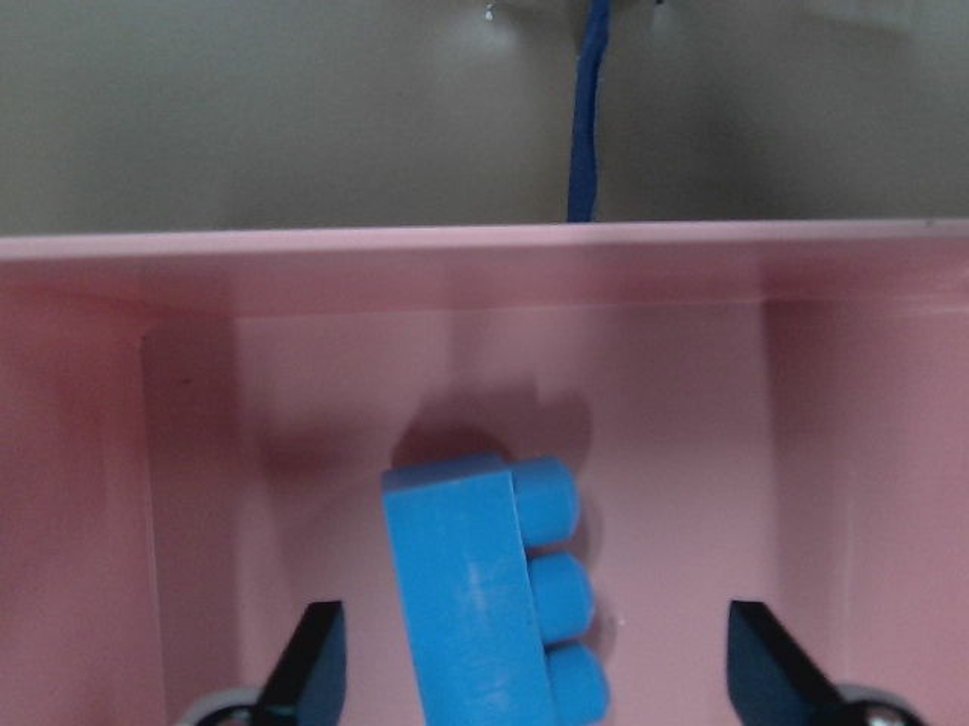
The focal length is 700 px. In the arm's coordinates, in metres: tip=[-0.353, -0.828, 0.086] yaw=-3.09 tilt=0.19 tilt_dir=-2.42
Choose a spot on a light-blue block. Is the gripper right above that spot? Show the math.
Light-blue block: pixel (486, 608)
Spot straight below the gripper: (506, 559)
Gap right in the image ≈ -0.006 m
Gap up in the image ≈ -0.015 m
Image right, in the arm's axes = (cos(yaw), sin(yaw)) = (cos(-3.09), sin(-3.09)) = (-0.999, -0.052)
Image up, in the arm's axes = (-sin(yaw), cos(yaw)) = (0.052, -0.999)
Move = gap right · image right + gap up · image up = -0.006 · (-0.999, -0.052) + (-0.015) · (0.052, -0.999) = (0.005, 0.015) m
Goal = tip + move = (-0.353, -0.828) + (0.005, 0.015) = (-0.348, -0.813) m
Distance to move = √(0.005² + 0.015²) = 0.016 m
Lined up (within 0.02 m)? 0.016 < 0.02, so yes
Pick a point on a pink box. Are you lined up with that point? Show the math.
Pink box: pixel (748, 389)
Spot straight below the gripper: (506, 559)
Gap right in the image ≈ 0.097 m
Gap up in the image ≈ 0.047 m
Image right, in the arm's axes = (cos(yaw), sin(yaw)) = (cos(-3.09), sin(-3.09)) = (-0.999, -0.052)
Image up, in the arm's axes = (-sin(yaw), cos(yaw)) = (0.052, -0.999)
Move = gap right · image right + gap up · image up = 0.097 · (-0.999, -0.052) + 0.047 · (0.052, -0.999) = (-0.094, -0.052) m
Goal = tip + move = (-0.353, -0.828) + (-0.094, -0.052) = (-0.447, -0.880) m
Distance to move = √((-0.094)² + (-0.052)²) = 0.107 m
Lined up (within 0.02 m)? 0.107 ≥ 0.02, so no
